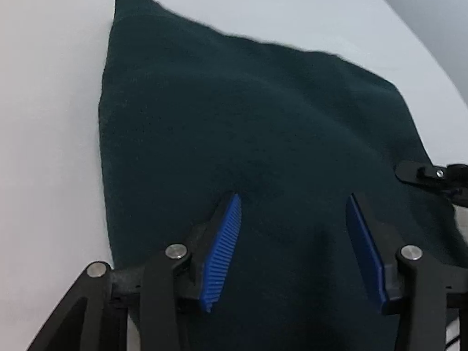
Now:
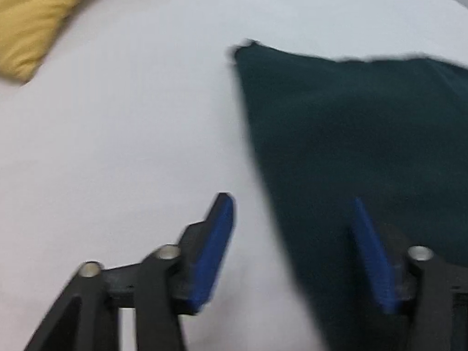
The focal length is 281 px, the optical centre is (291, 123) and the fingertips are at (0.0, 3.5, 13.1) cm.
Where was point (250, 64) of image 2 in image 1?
[128, 14]
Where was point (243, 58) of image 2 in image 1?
[123, 6]
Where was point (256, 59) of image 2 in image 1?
[135, 10]
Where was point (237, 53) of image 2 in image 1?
out of view
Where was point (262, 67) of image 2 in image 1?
[140, 21]
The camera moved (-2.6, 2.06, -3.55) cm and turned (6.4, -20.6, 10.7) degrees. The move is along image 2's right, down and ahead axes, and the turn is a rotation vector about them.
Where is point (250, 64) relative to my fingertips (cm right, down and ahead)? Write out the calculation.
Same point in image 1: (128, 14)
Lens distortion: too large to triangulate
Estimated depth ≈ 25.7 cm
Right of the camera ≈ -3.8 cm
Down from the camera ≈ -5.6 cm
From the fingertips = (right, down, depth) - fingertips = (-3.8, -5.6, 25.7) - (0.0, 3.5, 13.1) = (-3.8, -9.1, 12.6) cm
Would closing now pinch that exact spot? no
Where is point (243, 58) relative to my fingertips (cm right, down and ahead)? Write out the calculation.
Same point in image 1: (123, 6)
Lens distortion: too large to triangulate
Estimated depth ≈ 26.3 cm
Right of the camera ≈ -4.6 cm
Down from the camera ≈ -6.3 cm
From the fingertips = (right, down, depth) - fingertips = (-4.6, -6.3, 26.3) - (0.0, 3.5, 13.1) = (-4.6, -9.8, 13.2) cm
Would closing now pinch that exact spot? no
